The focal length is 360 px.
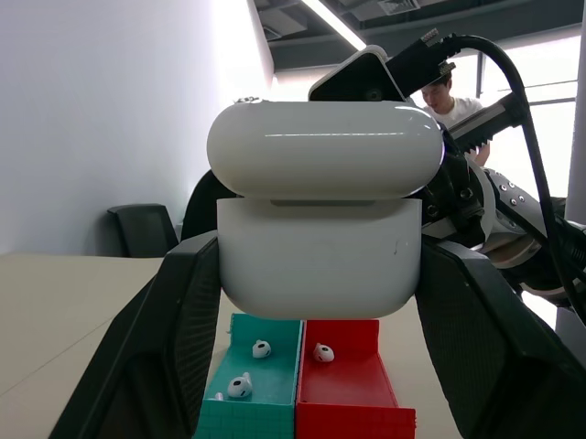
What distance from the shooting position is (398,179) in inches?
2.97

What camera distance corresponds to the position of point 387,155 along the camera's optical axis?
0.239ft

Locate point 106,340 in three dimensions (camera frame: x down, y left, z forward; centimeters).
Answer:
(2.1, 3.2, 6.3)

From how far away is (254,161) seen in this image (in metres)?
0.07

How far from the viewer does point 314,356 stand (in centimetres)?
31.9

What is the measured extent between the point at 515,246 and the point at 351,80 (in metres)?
0.18

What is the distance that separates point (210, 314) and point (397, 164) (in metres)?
0.05

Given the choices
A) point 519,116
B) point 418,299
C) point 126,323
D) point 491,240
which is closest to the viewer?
point 126,323

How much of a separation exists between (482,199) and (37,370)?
37.4 cm

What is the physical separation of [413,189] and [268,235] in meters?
0.03

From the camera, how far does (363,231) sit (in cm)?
8.5

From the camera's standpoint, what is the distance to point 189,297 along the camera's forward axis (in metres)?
0.07

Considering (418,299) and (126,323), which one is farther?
(418,299)

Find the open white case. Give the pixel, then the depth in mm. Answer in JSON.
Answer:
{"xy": [320, 241], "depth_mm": 85}

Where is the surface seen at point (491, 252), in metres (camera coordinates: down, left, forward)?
(0.023, -0.147, 0.265)

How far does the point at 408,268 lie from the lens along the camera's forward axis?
8.5 centimetres

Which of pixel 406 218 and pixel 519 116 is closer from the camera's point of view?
pixel 406 218

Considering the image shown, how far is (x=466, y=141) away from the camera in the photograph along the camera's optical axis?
0.501 ft
